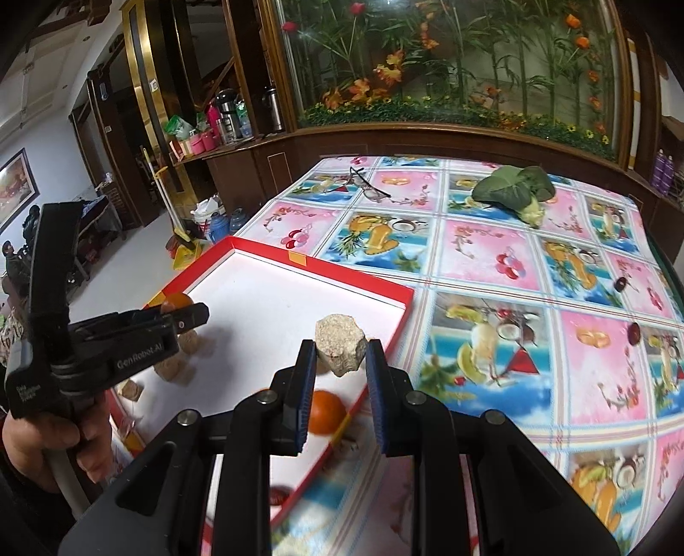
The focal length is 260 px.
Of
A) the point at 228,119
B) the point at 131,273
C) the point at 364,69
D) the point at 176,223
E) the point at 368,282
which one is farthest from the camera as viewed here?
the point at 131,273

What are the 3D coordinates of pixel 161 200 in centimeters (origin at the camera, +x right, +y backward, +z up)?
(-243.2, -289.7, 111.7)

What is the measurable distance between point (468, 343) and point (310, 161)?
1.325m

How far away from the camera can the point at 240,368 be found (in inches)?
8.14

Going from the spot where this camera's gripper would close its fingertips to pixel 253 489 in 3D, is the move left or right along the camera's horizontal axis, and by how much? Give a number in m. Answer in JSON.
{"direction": "left", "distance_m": 0.019}

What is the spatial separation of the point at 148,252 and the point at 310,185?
2.408m

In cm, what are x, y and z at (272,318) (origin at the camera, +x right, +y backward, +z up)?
(-6.4, -24.5, -3.5)

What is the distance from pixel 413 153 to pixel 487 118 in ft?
1.310

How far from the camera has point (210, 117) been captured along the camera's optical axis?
138.8cm

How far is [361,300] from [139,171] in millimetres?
3682

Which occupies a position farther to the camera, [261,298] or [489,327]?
[261,298]

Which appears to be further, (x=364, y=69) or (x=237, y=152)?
(x=237, y=152)

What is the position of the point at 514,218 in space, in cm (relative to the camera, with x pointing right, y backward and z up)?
(26.5, -32.5, 9.6)

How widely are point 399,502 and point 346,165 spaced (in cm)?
56.0

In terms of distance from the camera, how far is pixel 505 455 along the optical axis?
0.046 metres

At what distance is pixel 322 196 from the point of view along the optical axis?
447 mm

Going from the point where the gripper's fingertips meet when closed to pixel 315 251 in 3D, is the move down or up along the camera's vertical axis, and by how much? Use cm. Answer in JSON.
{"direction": "up", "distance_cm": 7.5}

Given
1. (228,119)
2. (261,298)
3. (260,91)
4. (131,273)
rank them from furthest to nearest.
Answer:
(131,273) → (228,119) → (260,91) → (261,298)

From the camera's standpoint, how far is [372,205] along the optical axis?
1.318ft

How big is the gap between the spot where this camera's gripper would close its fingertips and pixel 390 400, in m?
0.056

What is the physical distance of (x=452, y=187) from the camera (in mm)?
402

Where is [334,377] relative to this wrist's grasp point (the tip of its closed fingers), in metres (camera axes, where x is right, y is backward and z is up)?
(-0.005, -0.065, -0.036)

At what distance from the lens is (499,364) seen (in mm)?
179

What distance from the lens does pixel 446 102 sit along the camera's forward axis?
0.904 meters

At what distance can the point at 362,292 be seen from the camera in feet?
0.827

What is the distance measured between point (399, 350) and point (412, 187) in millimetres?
320

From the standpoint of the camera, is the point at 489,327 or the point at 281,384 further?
the point at 489,327
